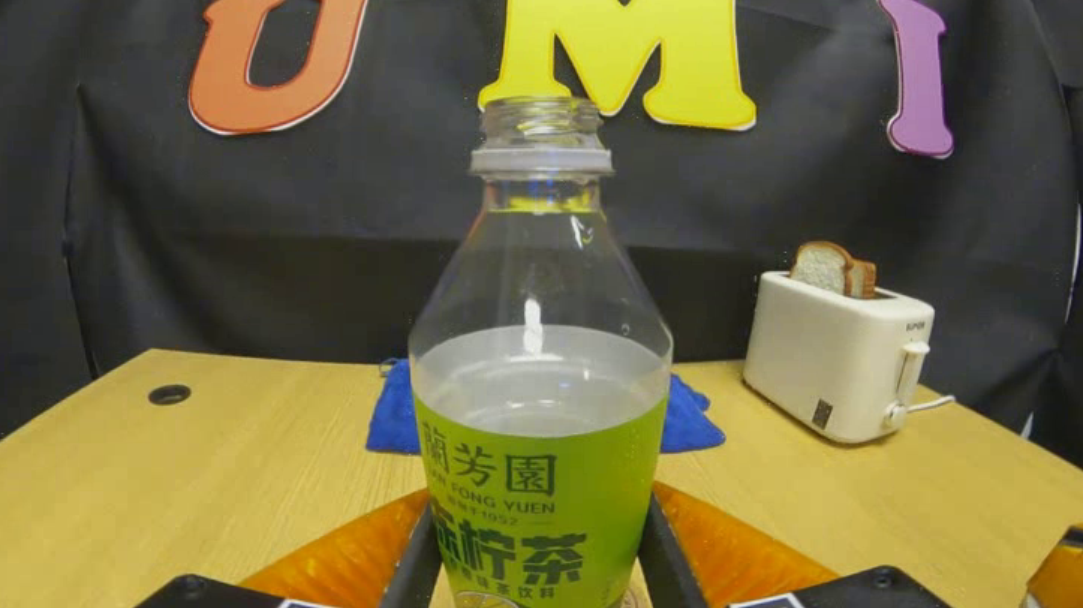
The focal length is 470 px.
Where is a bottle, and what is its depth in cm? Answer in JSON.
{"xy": [538, 337], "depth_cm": 8.6}
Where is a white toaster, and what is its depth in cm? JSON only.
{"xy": [838, 349], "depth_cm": 38.2}
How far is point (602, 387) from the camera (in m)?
0.09
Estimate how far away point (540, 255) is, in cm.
9.0
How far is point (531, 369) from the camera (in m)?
0.08
